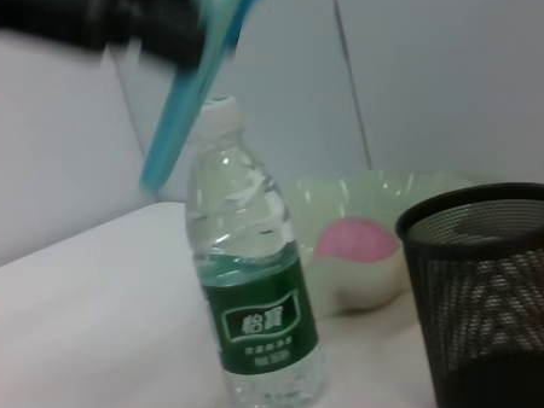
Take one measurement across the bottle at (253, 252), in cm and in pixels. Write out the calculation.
Real span ≈ 5.6 cm
Endpoints: (195, 267), (295, 243)
Apparent span = √((295 - 195)² + (267 - 243)²) = 103 px
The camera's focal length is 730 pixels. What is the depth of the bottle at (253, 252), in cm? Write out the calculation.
Distance = focal length × real span / apparent span = 730 × 5.6 / 103 = 39.7 cm
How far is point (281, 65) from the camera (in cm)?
72.5
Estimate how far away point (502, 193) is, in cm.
37.9
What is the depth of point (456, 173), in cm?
60.6
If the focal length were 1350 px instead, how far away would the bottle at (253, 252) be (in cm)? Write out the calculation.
Distance = focal length × real span / apparent span = 1350 × 5.6 / 103 = 73.4 cm
